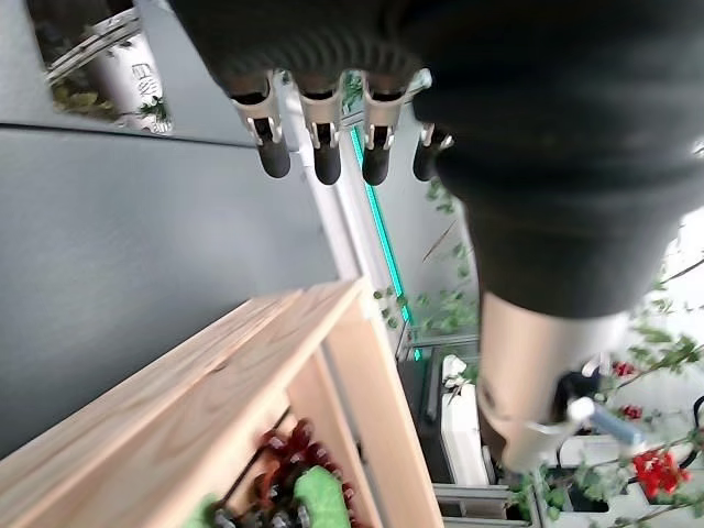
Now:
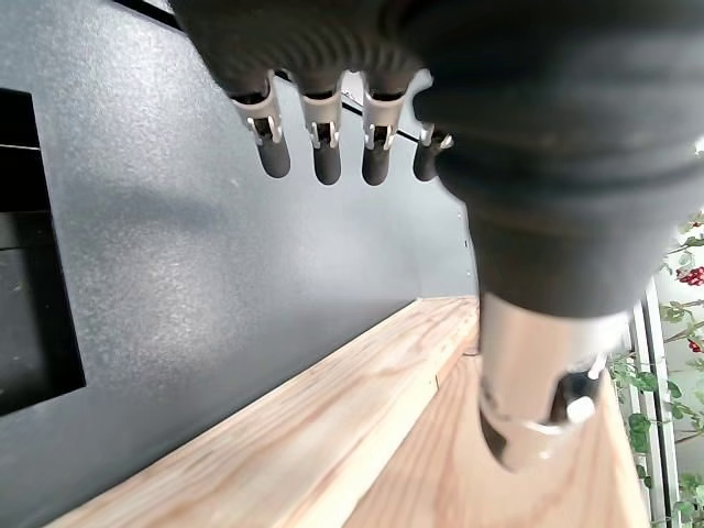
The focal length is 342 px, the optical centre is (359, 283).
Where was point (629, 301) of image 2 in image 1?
on the gripper
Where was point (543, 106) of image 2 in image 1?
on the gripper
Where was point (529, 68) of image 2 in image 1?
on the gripper
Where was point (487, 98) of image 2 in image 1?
on the gripper
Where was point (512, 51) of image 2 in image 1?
on the gripper
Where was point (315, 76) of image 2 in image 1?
on the gripper
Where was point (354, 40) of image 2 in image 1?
on the gripper
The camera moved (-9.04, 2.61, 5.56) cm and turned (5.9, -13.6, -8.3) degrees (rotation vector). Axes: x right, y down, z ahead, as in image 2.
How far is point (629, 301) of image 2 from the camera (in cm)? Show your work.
Match in image 1: it moves with the camera, so can't triangulate
Estimated depth: about 5.7 cm
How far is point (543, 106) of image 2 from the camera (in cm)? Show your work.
Match in image 1: it moves with the camera, so can't triangulate
Estimated depth: about 4.5 cm
